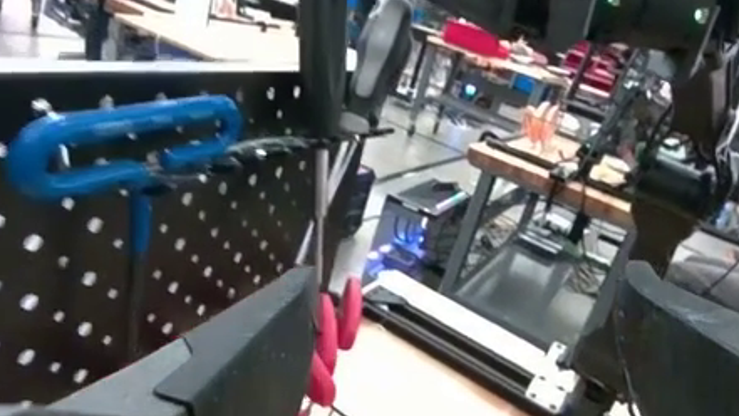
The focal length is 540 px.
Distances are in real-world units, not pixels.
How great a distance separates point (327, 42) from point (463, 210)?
229.3cm

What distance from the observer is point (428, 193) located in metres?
2.50

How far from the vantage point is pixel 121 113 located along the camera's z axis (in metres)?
0.21

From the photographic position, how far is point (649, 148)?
55.3cm

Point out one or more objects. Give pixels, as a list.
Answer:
- blue key (126,145)

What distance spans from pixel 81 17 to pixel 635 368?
4.02m

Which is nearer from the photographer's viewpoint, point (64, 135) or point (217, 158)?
point (64, 135)

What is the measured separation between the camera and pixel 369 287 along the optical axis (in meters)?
0.96

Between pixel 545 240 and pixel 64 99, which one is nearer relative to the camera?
pixel 64 99

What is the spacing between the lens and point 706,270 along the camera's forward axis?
1.96 m

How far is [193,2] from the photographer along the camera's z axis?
275.7 centimetres

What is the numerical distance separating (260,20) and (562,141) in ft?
8.02

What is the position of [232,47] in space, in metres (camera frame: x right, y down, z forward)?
(-0.692, -0.815, 2.816)

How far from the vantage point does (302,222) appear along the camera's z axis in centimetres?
35.4

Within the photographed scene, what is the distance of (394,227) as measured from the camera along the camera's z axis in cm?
232.0

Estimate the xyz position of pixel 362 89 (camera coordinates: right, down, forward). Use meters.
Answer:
(-0.004, -0.075, 0.344)

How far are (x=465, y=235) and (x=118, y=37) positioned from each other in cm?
240.4

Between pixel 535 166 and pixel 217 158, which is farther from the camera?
pixel 535 166
